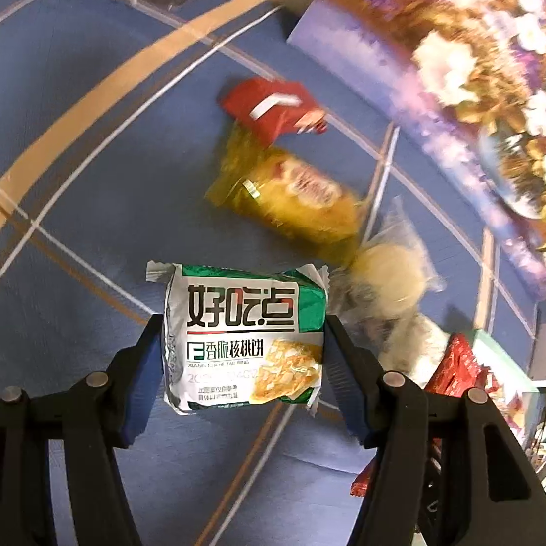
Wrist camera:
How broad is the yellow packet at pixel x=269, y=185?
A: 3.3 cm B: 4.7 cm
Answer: B
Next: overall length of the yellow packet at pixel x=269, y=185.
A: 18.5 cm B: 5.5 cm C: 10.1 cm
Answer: C
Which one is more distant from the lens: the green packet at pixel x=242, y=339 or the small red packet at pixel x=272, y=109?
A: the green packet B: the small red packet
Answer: B
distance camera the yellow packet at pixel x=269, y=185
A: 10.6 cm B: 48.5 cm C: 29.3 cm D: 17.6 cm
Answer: D
